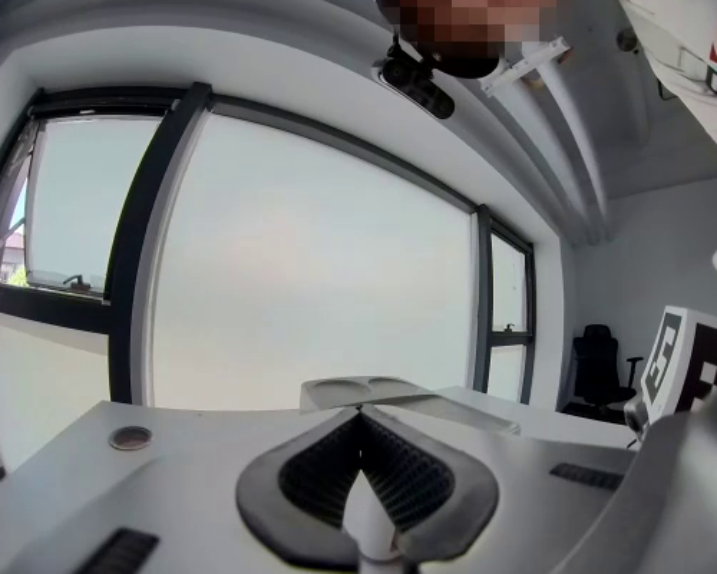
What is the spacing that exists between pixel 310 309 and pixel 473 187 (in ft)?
3.782

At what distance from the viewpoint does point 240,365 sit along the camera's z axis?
63.9 cm

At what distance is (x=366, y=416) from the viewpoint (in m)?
0.092

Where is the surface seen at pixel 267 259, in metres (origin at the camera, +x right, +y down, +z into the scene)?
(-0.317, -0.101, 0.722)

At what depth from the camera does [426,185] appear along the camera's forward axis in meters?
1.132

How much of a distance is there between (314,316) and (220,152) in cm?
72.2

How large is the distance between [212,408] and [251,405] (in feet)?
0.436

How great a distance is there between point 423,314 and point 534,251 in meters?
1.546

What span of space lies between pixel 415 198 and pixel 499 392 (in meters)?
1.509

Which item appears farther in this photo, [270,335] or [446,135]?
[446,135]

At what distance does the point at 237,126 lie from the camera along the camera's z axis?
70.0 cm

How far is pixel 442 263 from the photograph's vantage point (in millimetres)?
1159

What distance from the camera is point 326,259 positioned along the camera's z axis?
0.831m

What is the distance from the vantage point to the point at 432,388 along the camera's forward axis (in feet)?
3.429

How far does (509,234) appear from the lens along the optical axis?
4.834ft

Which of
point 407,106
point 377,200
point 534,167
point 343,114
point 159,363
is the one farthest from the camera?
point 534,167

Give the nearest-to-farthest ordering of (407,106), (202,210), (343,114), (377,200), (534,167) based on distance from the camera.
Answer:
(202,210)
(407,106)
(343,114)
(377,200)
(534,167)

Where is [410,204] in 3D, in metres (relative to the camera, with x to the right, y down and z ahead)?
(0.273, -0.434, 1.090)

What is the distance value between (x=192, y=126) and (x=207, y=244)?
46.1cm

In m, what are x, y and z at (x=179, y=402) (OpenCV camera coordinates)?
(-0.583, 0.367, 0.525)

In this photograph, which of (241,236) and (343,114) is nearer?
(241,236)

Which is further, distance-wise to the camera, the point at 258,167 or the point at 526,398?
the point at 526,398

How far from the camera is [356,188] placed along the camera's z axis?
0.934 metres
